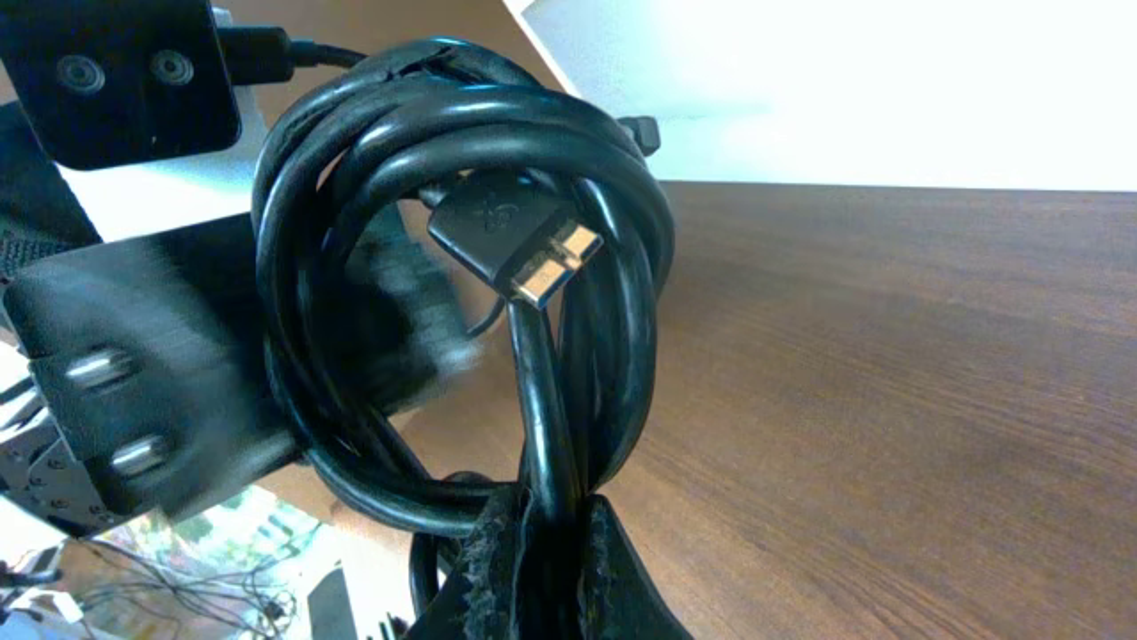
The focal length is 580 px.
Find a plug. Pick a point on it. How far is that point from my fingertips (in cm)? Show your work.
Where the fingertips would meet: pixel (562, 529), depth ≈ 9.5 cm
Plug: pixel (507, 228), depth ≈ 8.8 cm
Ahead = object depth - fingertip depth = 8.8 - 9.5 = -0.7 cm
Right of the fingertips ≈ -0.8 cm
Down from the fingertips ≈ -4.8 cm
Distance = √(ahead² + right² + down²) = √((-0.7)² + (-0.8)² + (-4.8)²) = 4.9 cm
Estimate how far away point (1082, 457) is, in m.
0.38
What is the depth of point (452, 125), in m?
0.08
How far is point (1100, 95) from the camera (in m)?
0.44
